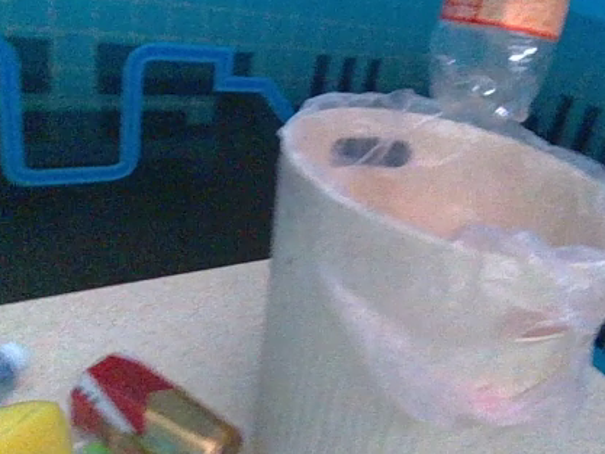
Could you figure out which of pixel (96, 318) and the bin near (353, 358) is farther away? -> That's pixel (96, 318).
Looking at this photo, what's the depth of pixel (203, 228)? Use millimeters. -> 737 millimeters, roughly.
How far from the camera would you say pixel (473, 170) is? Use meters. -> The depth is 0.523 meters.
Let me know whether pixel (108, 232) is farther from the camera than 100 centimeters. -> nope
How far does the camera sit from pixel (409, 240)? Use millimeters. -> The camera is 298 millimeters from pixel (409, 240).
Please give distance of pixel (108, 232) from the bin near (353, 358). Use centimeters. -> That's roughly 41.5 centimeters.
